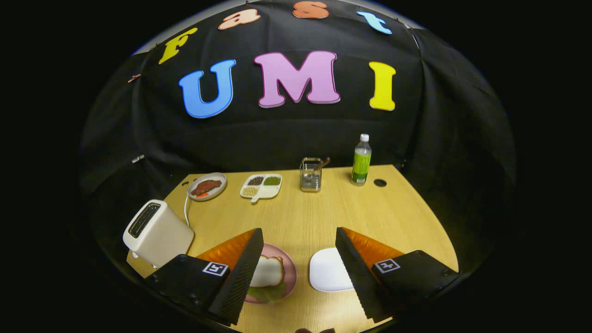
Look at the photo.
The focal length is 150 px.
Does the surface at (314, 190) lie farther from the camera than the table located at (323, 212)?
yes
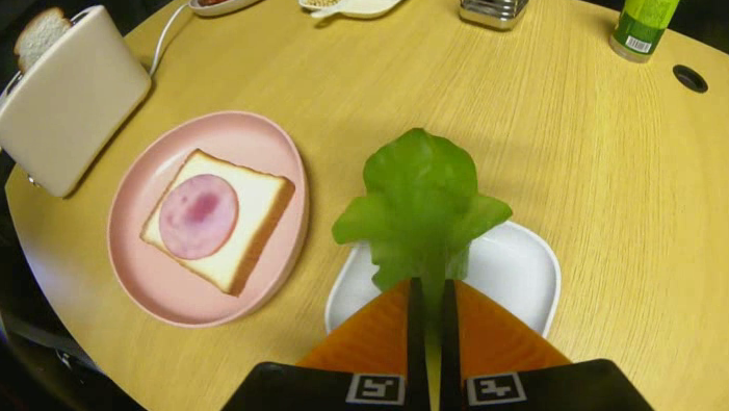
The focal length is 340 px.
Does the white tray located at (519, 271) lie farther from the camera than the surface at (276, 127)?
no
